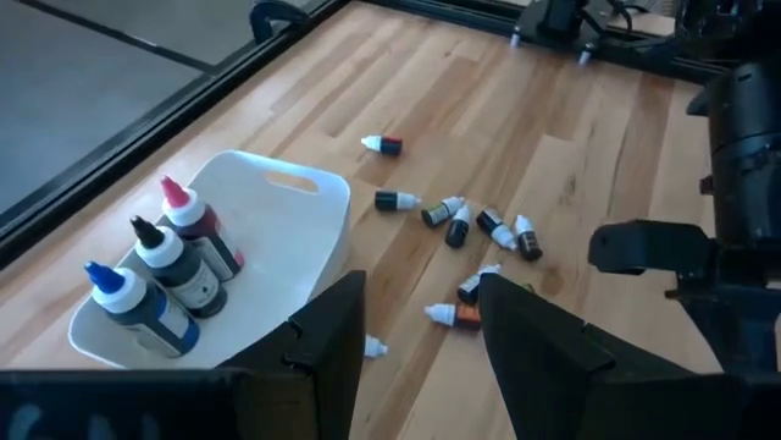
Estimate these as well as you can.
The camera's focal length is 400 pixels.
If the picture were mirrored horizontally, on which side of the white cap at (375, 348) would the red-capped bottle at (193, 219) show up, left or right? Right
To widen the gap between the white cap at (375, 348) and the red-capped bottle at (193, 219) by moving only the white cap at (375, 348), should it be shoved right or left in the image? Right
